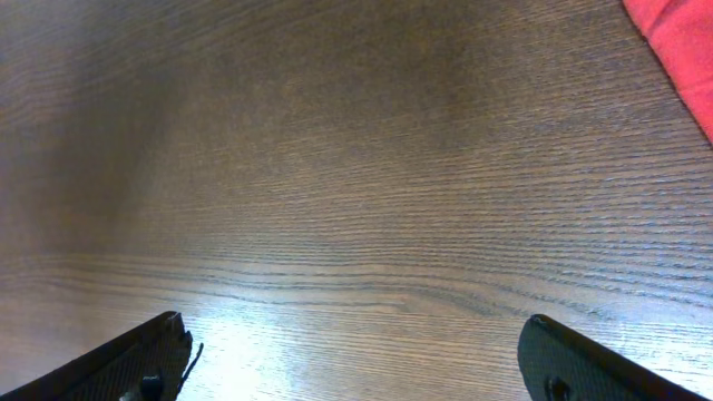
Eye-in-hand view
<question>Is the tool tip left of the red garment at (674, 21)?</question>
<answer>Yes.</answer>
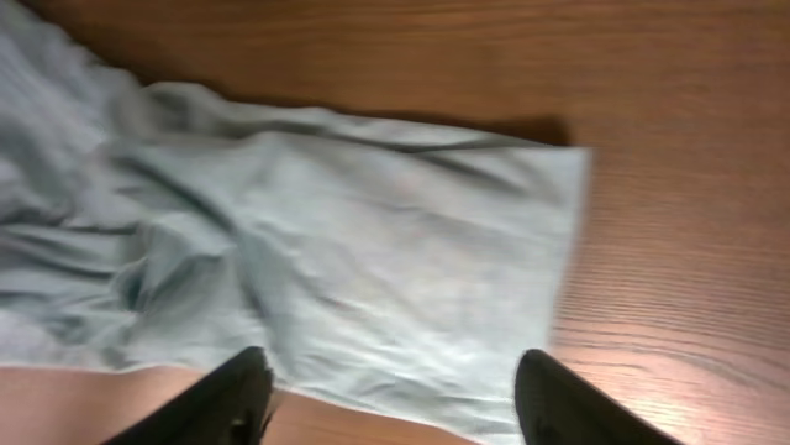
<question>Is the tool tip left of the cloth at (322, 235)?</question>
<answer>No.</answer>
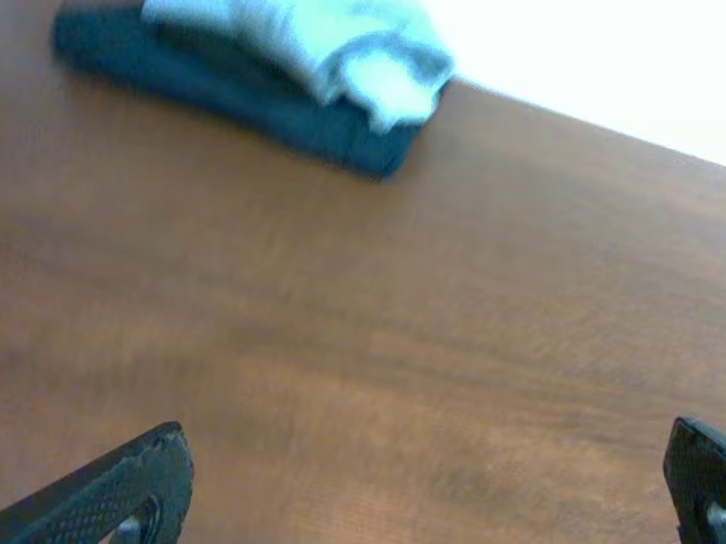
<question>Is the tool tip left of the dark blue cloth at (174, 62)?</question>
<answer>No.</answer>
